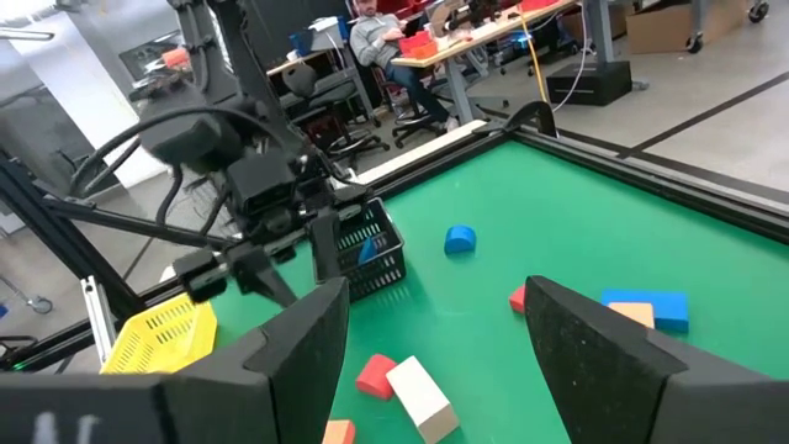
State the gripper-frame displacement from the fingertips to the blue bar block at (670, 301).

197 mm right, 105 mm down and 166 mm forward to reach the blue bar block at (670, 301).

State the gripper-frame displacement from the fingertips to the small red block at (371, 381).

33 mm left, 192 mm down and 178 mm forward to reach the small red block at (371, 381).

